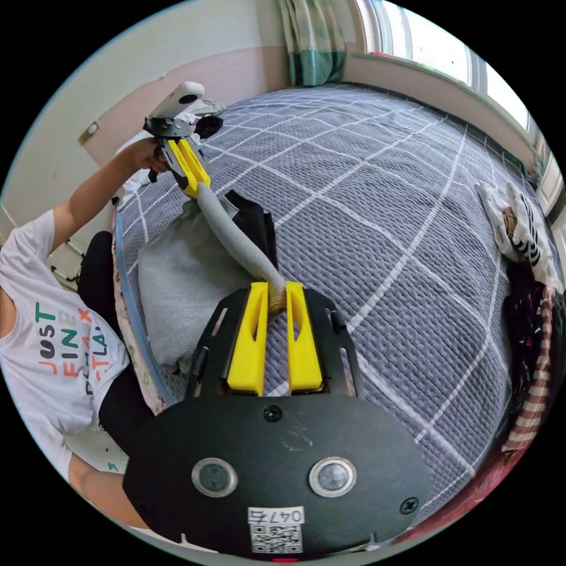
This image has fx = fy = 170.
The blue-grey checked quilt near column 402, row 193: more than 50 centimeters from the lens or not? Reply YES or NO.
NO

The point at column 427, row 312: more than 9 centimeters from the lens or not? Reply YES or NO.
YES

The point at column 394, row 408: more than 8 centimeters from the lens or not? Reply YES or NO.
YES

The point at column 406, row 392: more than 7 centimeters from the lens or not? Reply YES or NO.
YES

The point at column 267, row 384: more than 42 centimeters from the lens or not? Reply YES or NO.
NO

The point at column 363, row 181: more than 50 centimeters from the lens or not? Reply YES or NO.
NO

